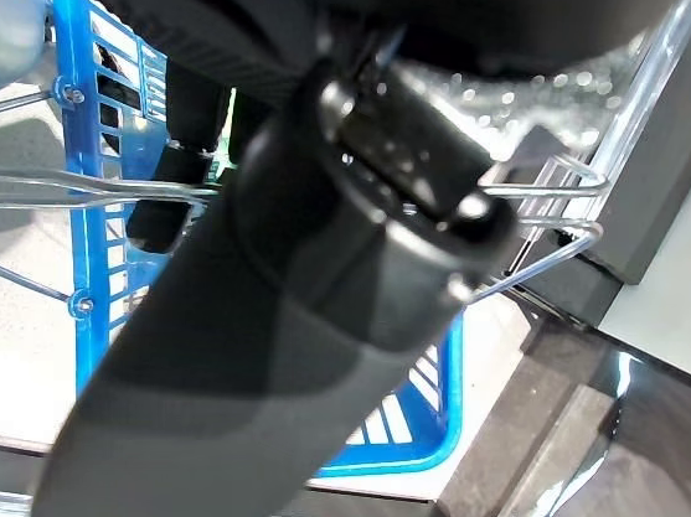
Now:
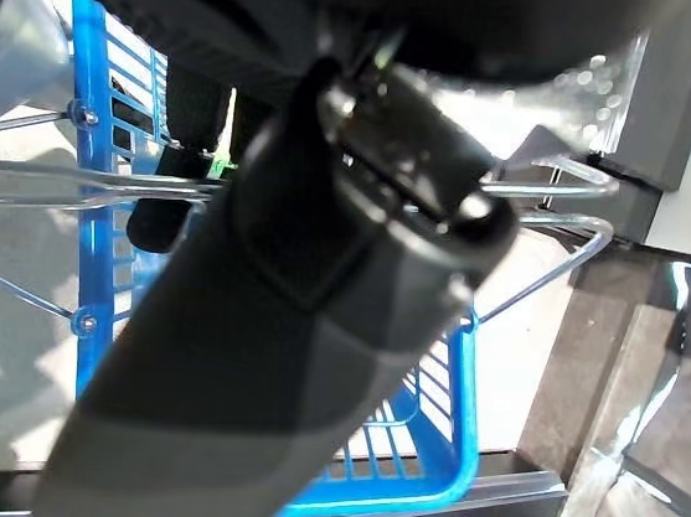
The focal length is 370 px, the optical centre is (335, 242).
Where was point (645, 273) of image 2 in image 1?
[593, 356]
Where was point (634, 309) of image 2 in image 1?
[576, 387]
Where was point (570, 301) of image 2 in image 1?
[518, 366]
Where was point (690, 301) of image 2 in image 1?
[629, 392]
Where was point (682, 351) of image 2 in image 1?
[613, 437]
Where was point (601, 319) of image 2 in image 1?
[543, 390]
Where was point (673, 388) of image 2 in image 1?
[597, 471]
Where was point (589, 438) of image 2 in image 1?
[509, 504]
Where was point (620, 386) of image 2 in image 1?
[548, 459]
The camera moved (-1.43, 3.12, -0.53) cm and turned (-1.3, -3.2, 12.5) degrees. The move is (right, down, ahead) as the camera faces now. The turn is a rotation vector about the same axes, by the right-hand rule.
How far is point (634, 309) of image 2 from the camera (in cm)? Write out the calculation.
In image 1: (576, 387)
Lens distortion: small
Without the rotation = (576, 387) rotated by (1.3, 3.2, -12.5) degrees = (631, 324)
Parallax in y = 324 - 309 = 15 px
Pixels from centre = 324 - 242 = 82 px
Depth = (focal length * move down - pixels from centre * move ahead) / parallax = (370 * 3.12 - 82 * (-0.53)) / 15 = (1154.4 - (-43.46)) / 15 = 1197.86 / 15 = 79.9 cm
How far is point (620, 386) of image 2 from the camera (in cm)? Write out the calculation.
In image 1: (548, 459)
Lens distortion: small
Without the rotation = (548, 459) rotated by (1.3, 3.2, -12.5) degrees = (616, 401)
Parallax in y = 401 - 386 = 15 px
Pixels from centre = 401 - 242 = 159 px
Depth = (focal length * move down - pixels from centre * move ahead) / parallax = (370 * 3.12 - 159 * (-0.53)) / 15 = (1154.4 - (-84.27)) / 15 = 1238.67 / 15 = 82.6 cm
